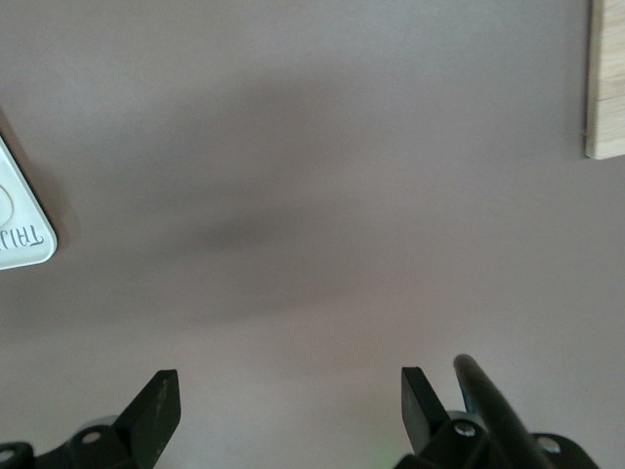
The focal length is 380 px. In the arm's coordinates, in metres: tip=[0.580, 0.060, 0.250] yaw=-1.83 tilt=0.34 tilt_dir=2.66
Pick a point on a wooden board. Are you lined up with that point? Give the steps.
Wooden board: pixel (606, 83)
Where the gripper would land: (320, 188)
Offset right in the image ≈ 0.247 m
Offset up in the image ≈ 0.102 m
Image right, in the arm's axes = (cos(yaw), sin(yaw)) = (cos(-1.83), sin(-1.83)) = (-0.256, -0.967)
Image up, in the arm's axes = (-sin(yaw), cos(yaw)) = (0.967, -0.256)
Move = offset right × image right + offset up × image up = 0.247 × (-0.256, -0.967) + 0.102 × (0.967, -0.256) = (0.035, -0.265) m
Target = tip + move = (0.580, 0.060) + (0.035, -0.265) = (0.615, -0.205) m
Length of the move = √(0.035² + (-0.265)²) = 0.267 m
Lined up (within 0.02 m)? 0.267 ≥ 0.02, so no
